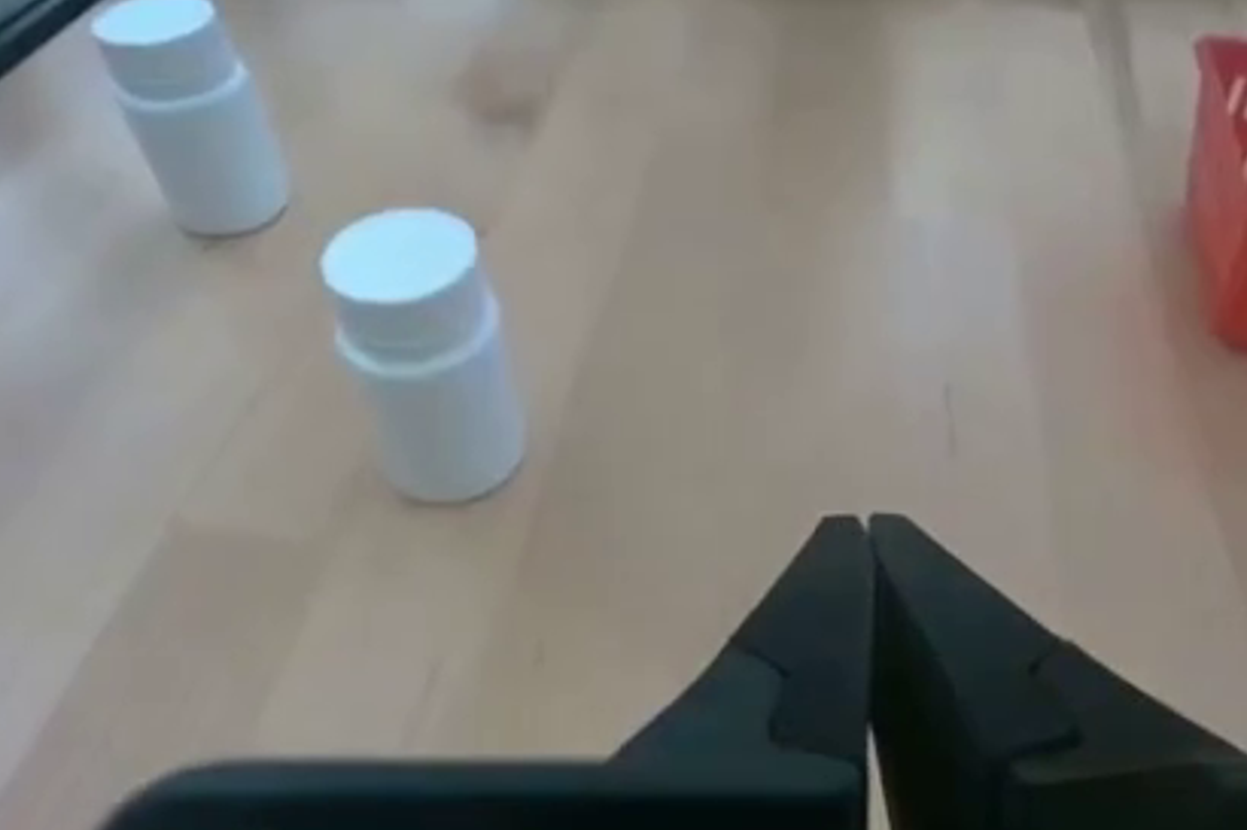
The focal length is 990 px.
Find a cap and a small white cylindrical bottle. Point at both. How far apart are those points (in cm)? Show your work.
Cap: pixel (162, 31), depth ≈ 30.4 cm
Small white cylindrical bottle: pixel (418, 317), depth ≈ 22.8 cm
Offset across the image ≈ 14.4 cm
Depth offset = 30.4 - 22.8 = 7.6 cm
Total distance = √(offset across the image² + depth offset²) = √(14.4² + 7.6²) = 16.3 cm
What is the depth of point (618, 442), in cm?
28.9
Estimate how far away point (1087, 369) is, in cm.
31.8
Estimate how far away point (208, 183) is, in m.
0.334
